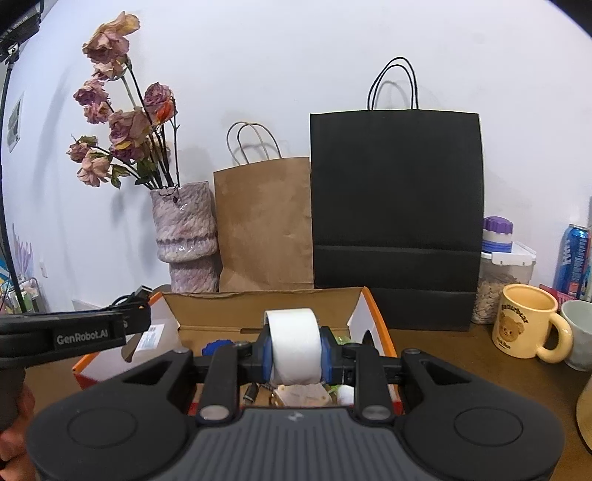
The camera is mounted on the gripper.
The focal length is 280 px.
Compare the depth of the spot at (275, 212) and the spot at (395, 368); which is closer to the camera? Reply in plain English.
Answer:
From the camera's viewpoint, the closer of the spot at (275, 212) and the spot at (395, 368) is the spot at (395, 368).
Kindly provide the distance between the spot at (493, 221) and the spot at (335, 90). Answer in millimeters. Reply in plain English.
Answer:
The vector from the spot at (493, 221) to the spot at (335, 90) has a length of 351 mm.
How far back from the lens is the spot at (335, 90) (millimeters)? Reply in plain English.
Answer:
The spot at (335, 90) appears at a camera distance of 426 mm.
